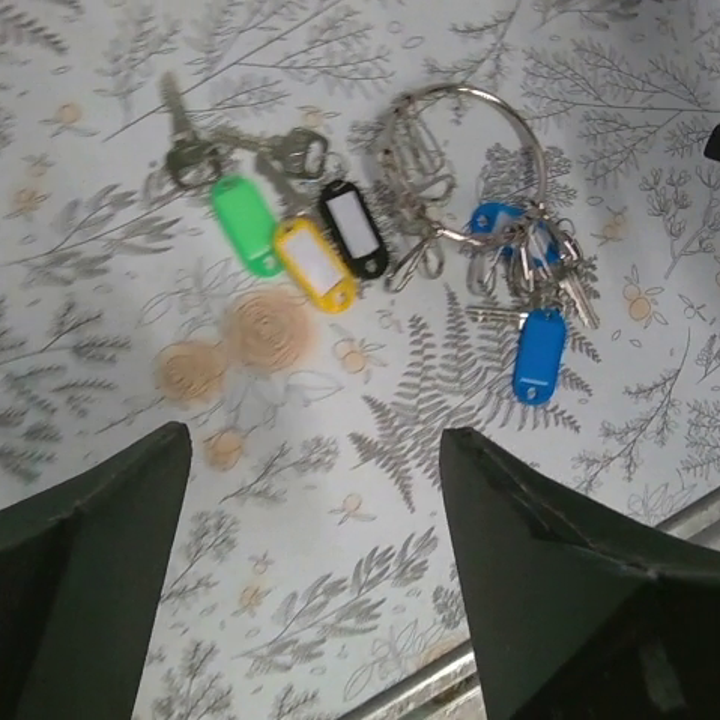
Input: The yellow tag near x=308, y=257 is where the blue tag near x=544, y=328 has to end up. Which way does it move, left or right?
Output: Left.
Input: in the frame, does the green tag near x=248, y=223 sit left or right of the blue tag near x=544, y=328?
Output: Left.
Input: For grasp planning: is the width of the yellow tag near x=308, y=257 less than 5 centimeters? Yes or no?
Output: Yes.
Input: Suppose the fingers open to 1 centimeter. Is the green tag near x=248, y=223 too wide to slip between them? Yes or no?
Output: Yes.
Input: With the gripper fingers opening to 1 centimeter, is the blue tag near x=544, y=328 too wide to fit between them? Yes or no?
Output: Yes.
